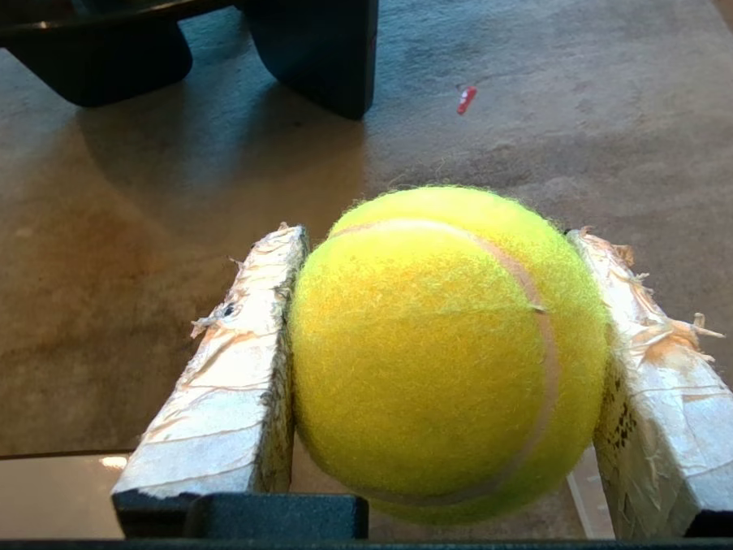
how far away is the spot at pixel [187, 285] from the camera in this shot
31.5 in

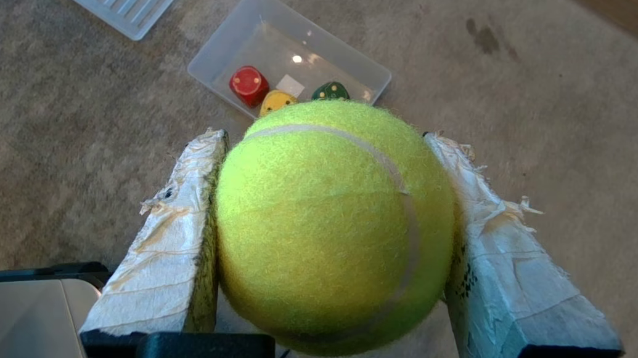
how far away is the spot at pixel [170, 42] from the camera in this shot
26.5 in

